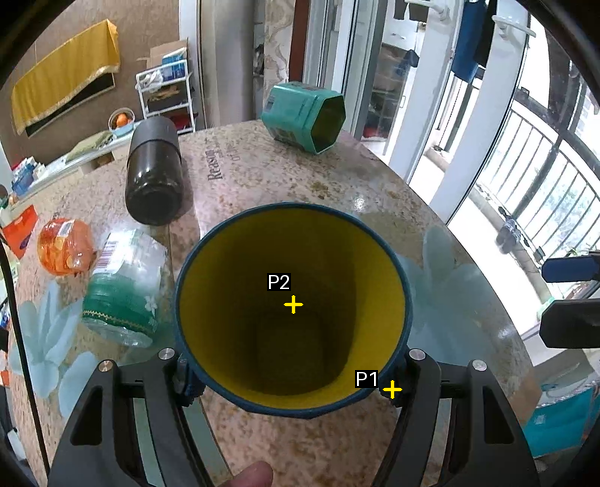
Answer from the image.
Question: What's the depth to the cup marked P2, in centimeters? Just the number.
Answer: 12.7

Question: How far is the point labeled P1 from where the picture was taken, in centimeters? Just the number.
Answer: 6.1

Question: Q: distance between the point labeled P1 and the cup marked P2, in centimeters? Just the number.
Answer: 7.5

